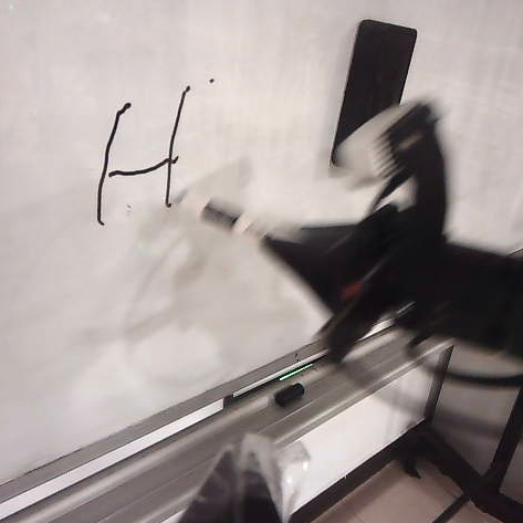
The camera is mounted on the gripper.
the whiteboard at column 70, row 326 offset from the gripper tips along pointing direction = 9.0 inches.
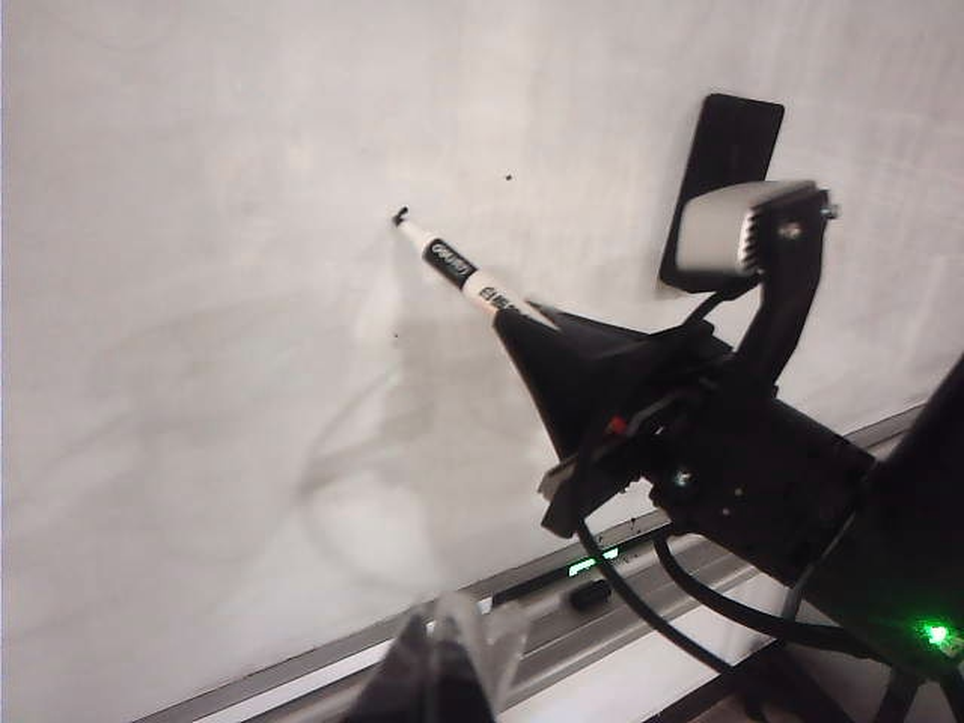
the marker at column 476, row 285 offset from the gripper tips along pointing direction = 8.7 inches.
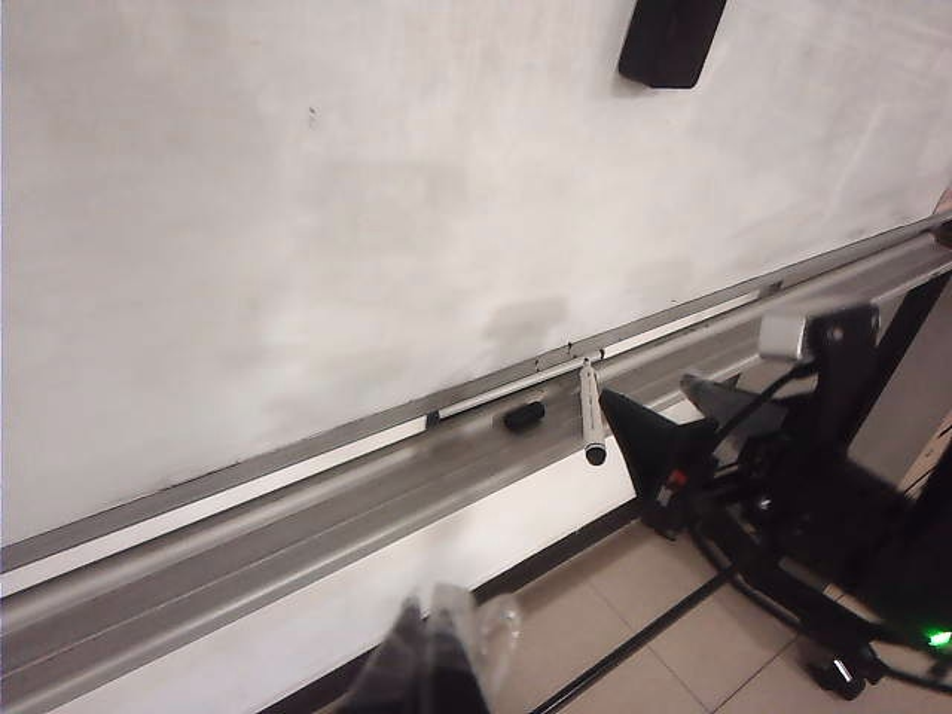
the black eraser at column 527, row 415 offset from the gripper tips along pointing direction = 15.0 inches.
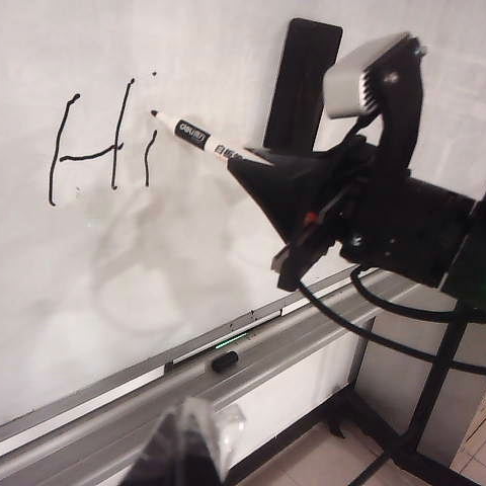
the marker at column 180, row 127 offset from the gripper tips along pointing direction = 10.9 inches.
